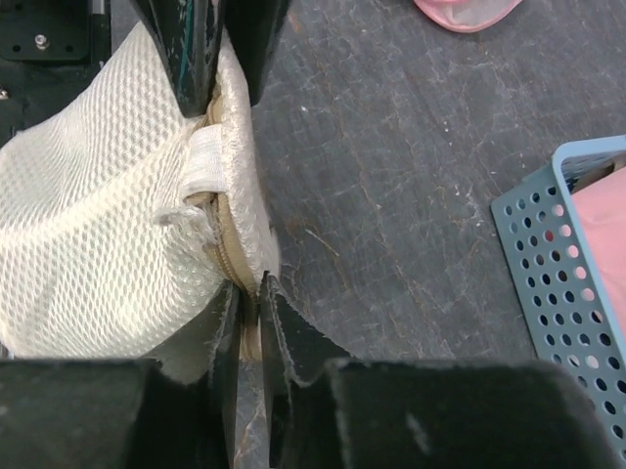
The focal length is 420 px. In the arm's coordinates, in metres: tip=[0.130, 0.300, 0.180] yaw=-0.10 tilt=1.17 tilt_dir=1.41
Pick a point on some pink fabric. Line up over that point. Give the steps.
Pink fabric: pixel (624, 204)
Going straight down, the gripper lands at: (250, 283)
Gap right in the image ≈ 0.283 m
Gap up in the image ≈ 0.079 m
Image right, in the arm's axes = (cos(yaw), sin(yaw)) = (cos(-0.10), sin(-0.10)) = (0.995, -0.100)
Image up, in the arm's axes = (-sin(yaw), cos(yaw)) = (0.100, 0.995)
Move = gap right * image right + gap up * image up = 0.283 * (0.995, -0.100) + 0.079 * (0.100, 0.995) = (0.289, 0.050) m
New position = tip + move = (0.130, 0.300) + (0.289, 0.050) = (0.419, 0.350) m
Distance to move = sqrt(0.289^2 + 0.050^2) = 0.293 m
Lined up to begin with (within 0.02 m)? 0.293 >= 0.02, so no
